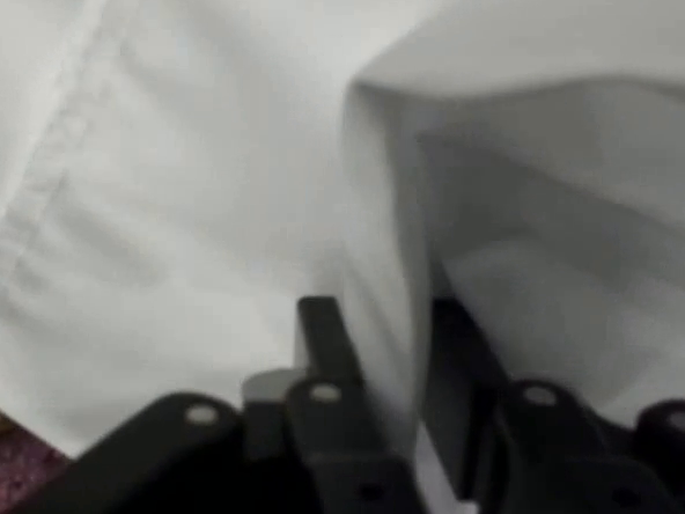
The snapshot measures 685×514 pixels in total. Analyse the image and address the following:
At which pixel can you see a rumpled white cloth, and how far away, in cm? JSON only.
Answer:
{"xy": [208, 85], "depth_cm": 15.9}

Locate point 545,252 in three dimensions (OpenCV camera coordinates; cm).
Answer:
(3.5, -0.1, 15.4)

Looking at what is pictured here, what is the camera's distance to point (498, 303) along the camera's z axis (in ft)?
0.511

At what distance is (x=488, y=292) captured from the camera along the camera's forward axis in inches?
6.13

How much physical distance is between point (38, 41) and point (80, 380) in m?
0.072

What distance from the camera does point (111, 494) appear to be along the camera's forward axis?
0.097 metres

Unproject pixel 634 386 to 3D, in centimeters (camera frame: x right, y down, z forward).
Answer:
(5.0, 2.3, 15.6)

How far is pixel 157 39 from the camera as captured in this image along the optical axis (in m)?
0.156

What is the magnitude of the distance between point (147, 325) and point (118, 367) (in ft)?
0.040

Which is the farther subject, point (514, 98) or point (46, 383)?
point (46, 383)

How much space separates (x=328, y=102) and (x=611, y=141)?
0.160 ft

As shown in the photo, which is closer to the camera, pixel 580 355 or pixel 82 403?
pixel 580 355

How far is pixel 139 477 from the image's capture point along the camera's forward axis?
10.1 centimetres

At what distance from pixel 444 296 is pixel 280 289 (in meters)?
0.035

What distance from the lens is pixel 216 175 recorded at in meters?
0.165

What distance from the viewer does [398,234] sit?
0.474 feet

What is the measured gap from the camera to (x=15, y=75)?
159 millimetres
